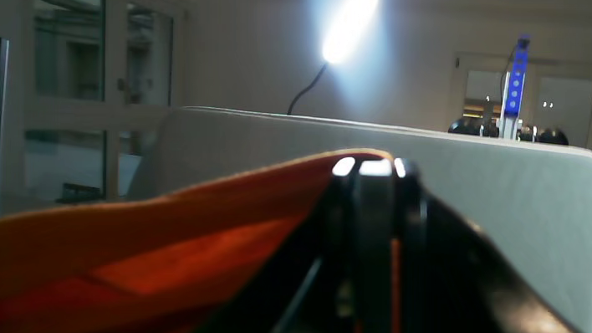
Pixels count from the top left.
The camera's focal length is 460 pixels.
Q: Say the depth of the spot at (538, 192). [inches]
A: 24.0 in
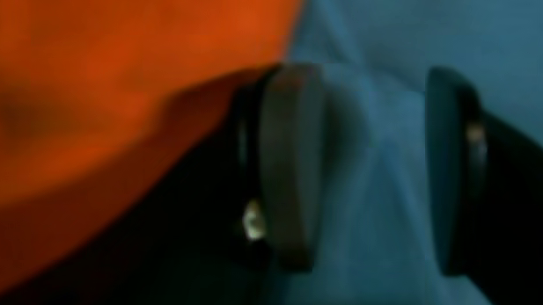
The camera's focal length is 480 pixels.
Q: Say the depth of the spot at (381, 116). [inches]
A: 5.5 in
